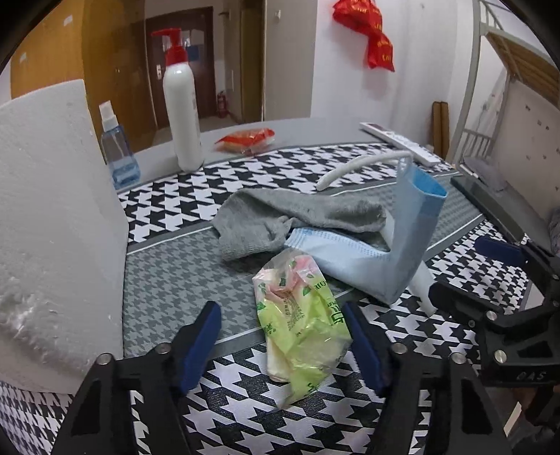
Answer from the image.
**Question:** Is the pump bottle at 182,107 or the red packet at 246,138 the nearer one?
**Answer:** The pump bottle

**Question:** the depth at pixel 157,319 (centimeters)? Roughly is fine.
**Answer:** 13 cm

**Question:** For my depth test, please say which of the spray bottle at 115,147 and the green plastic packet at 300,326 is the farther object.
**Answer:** The spray bottle

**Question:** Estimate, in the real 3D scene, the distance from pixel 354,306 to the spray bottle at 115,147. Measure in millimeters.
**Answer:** 325 mm

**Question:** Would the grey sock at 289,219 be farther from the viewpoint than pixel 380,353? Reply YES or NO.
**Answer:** YES

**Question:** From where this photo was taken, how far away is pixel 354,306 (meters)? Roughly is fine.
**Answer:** 0.10 m

